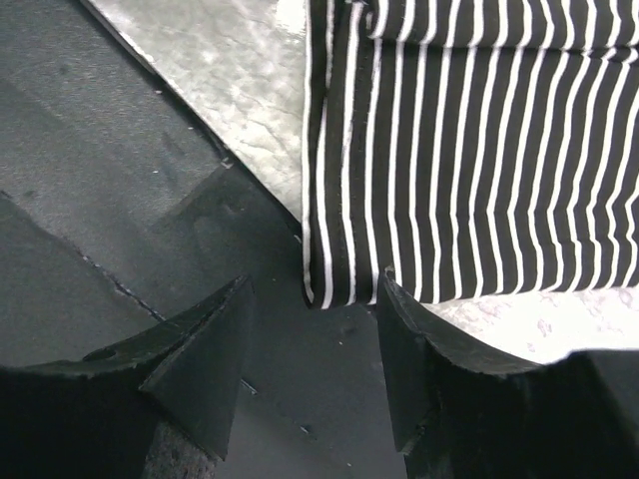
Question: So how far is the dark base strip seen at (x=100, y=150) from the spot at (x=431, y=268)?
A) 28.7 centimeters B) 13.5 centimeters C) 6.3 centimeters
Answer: B) 13.5 centimeters

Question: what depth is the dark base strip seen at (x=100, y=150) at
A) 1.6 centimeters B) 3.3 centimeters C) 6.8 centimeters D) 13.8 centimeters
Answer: D) 13.8 centimeters

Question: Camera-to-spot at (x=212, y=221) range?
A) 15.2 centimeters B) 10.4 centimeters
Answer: A) 15.2 centimeters

